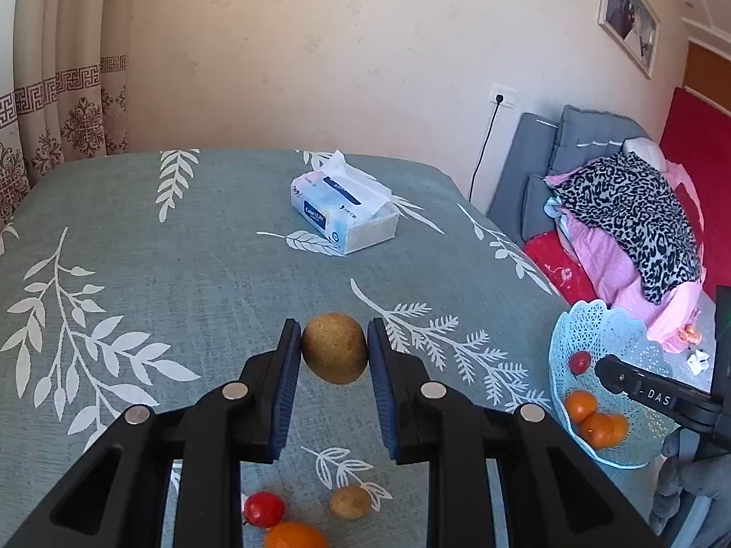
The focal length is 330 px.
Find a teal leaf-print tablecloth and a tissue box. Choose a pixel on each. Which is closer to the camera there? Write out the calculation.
Teal leaf-print tablecloth: pixel (123, 239), depth ~ 34.4 cm
Tissue box: pixel (343, 215), depth ~ 39.0 cm
Depths: 34.4 < 39.0
Closer to the camera: teal leaf-print tablecloth
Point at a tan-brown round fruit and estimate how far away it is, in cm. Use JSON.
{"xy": [334, 346], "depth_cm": 11.7}
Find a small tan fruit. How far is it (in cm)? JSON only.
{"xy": [350, 502], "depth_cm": 16.6}
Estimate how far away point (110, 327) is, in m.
0.251
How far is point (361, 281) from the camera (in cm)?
37.1
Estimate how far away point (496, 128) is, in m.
1.385
